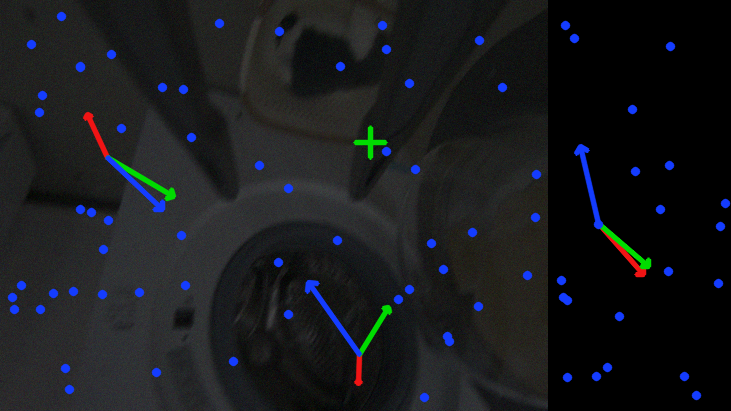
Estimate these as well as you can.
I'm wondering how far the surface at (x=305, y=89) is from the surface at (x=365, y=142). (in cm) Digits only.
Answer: 44.0
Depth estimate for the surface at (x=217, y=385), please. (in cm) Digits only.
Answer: 32.9
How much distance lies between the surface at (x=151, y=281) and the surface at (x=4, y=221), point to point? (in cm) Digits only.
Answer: 52.5
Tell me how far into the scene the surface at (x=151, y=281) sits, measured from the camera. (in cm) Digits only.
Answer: 35.2
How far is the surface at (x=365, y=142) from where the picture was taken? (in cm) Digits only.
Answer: 8.6
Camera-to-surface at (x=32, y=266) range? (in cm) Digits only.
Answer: 75.5
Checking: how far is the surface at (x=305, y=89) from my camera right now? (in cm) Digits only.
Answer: 48.6
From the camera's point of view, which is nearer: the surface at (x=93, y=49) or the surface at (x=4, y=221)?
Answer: surface at (x=93, y=49)
